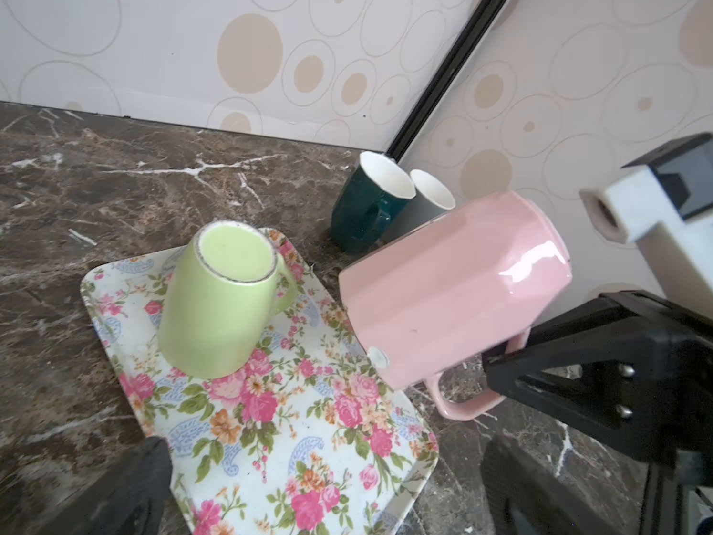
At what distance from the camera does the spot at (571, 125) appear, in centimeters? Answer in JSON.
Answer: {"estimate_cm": 61.1}
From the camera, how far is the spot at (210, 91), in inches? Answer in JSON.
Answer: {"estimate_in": 18.7}
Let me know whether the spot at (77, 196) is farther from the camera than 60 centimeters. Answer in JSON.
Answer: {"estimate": false}
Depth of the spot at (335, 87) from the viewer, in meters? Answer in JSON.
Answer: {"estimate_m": 0.608}
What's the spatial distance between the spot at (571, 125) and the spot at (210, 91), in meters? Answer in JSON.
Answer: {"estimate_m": 0.616}
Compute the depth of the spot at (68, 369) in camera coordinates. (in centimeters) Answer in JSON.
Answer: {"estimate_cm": 20.7}
